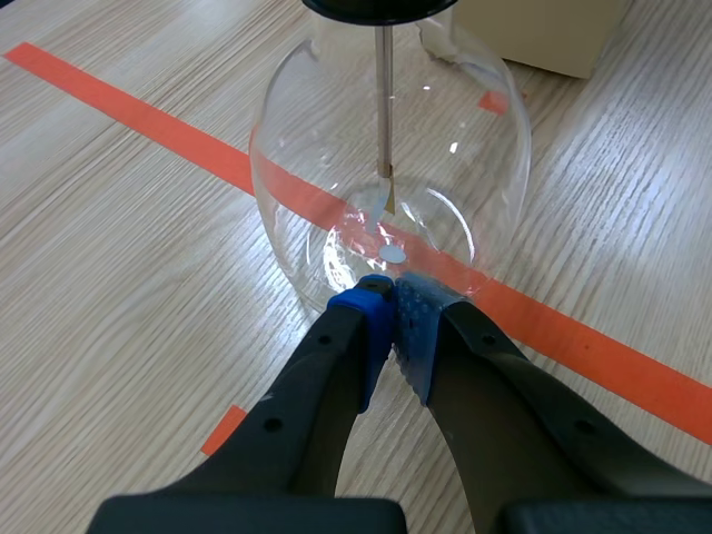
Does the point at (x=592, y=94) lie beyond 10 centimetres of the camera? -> Yes
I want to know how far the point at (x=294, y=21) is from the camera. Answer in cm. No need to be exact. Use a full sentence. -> In camera coordinates, the point at (x=294, y=21) has a depth of 29 centimetres.
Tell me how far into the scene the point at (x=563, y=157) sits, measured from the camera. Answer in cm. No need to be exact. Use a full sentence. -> The estimated depth of the point at (x=563, y=157) from the camera is 22 centimetres.
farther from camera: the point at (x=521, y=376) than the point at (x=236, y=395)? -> No
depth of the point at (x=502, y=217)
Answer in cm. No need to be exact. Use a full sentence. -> In this image, the depth of the point at (x=502, y=217) is roughly 20 centimetres.
